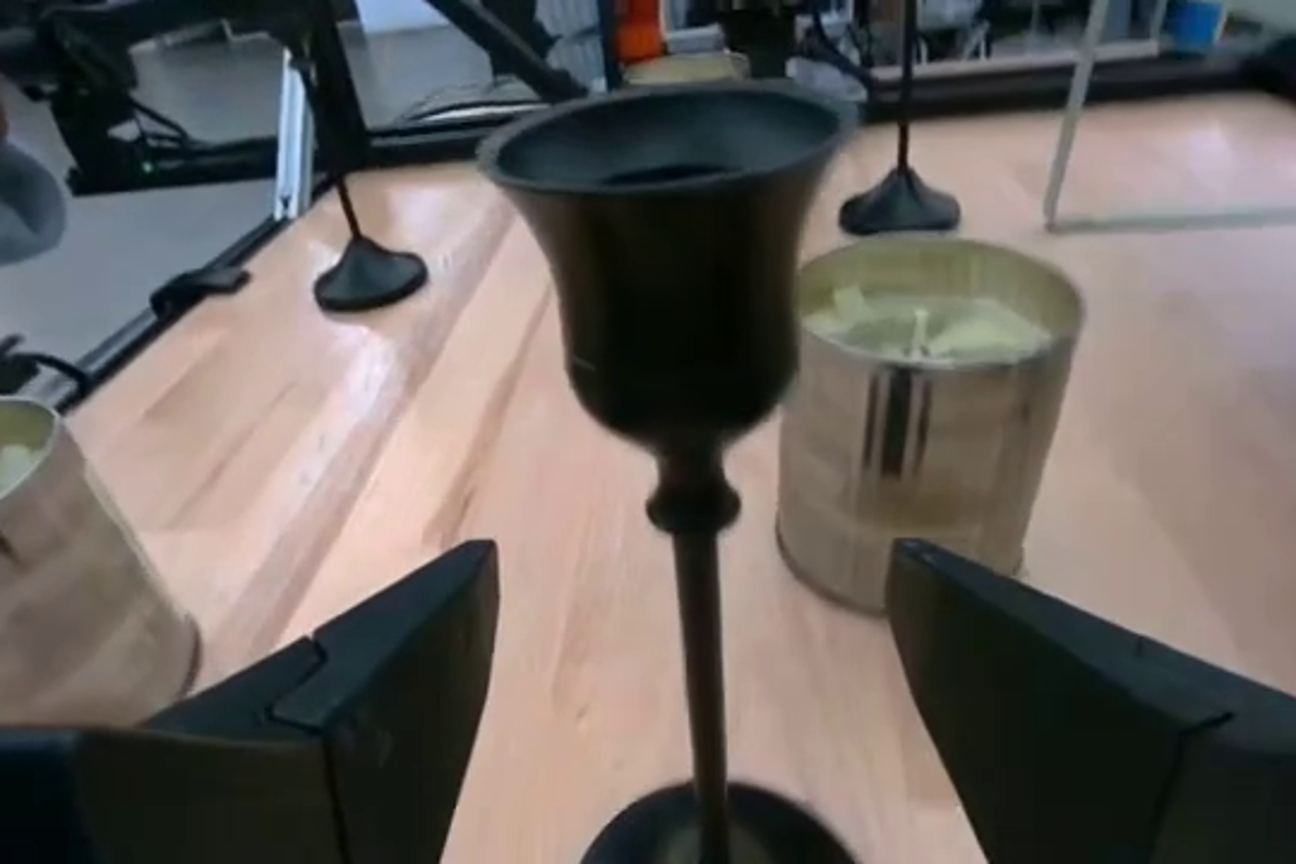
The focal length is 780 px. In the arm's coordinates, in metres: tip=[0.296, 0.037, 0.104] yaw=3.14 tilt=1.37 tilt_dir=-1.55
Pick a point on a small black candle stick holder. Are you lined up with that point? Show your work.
Small black candle stick holder: at (692, 368)
Going straight down, the gripper lands at: (687, 570)
Offset right in the image ≈ 0.002 m
Offset up in the image ≈ -0.018 m (measured in the arm's xy plane; from this camera angle, the point appears above the landing spot)
Image right, in the arm's axes = (cos(yaw), sin(yaw)) = (cos(3.14), sin(3.14)) = (-1.000, 0.002)
Image up, in the arm's axes = (-sin(yaw), cos(yaw)) = (-0.002, -1.000)
Move = offset right × image right + offset up × image up = 0.002 × (-1.000, 0.002) + (-0.018) × (-0.002, -1.000) = (-0.002, 0.018) m
Goal = tip + move = (0.296, 0.037) + (-0.002, 0.018) = (0.294, 0.055) m
Distance to move = √((-0.002)² + 0.018²) = 0.018 m
Lined up (within 0.02 m)? 0.018 < 0.02, so yes
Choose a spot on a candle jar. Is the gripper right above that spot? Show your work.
Candle jar: at (942, 320)
Going straight down, the gripper lands at: (687, 570)
Offset right in the image ≈ 0.082 m
Offset up in the image ≈ 0.125 m
Image right, in the arm's axes = (cos(yaw), sin(yaw)) = (cos(3.14), sin(3.14)) = (-1.000, 0.002)
Image up, in the arm's axes = (-sin(yaw), cos(yaw)) = (-0.002, -1.000)
Move = offset right × image right + offset up × image up = 0.082 × (-1.000, 0.002) + 0.125 × (-0.002, -1.000) = (-0.082, -0.125) m
Goal = tip + move = (0.296, 0.037) + (-0.082, -0.125) = (0.214, -0.088) m
Distance to move = √((-0.082)² + (-0.125)²) = 0.149 m
Lined up (within 0.02 m)? 0.149 ≥ 0.02, so no
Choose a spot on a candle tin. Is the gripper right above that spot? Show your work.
Candle tin: at (15, 625)
Going straight down, the gripper lands at: (687, 570)
Offset right in the image ≈ -0.168 m
Offset up in the image ≈ 0.057 m (measured in the arm's xy plane; from this camera angle, the point appears below the landing spot)
Image right, in the arm's axes = (cos(yaw), sin(yaw)) = (cos(3.14), sin(3.14)) = (-1.000, 0.002)
Image up, in the arm's axes = (-sin(yaw), cos(yaw)) = (-0.002, -1.000)
Move = offset right × image right + offset up × image up = -0.168 × (-1.000, 0.002) + 0.057 × (-0.002, -1.000) = (0.168, -0.057) m
Goal = tip + move = (0.296, 0.037) + (0.168, -0.057) = (0.464, -0.020) m
Distance to move = √(0.168² + (-0.057)²) = 0.177 m
Lined up (within 0.02 m)? 0.177 ≥ 0.02, so no
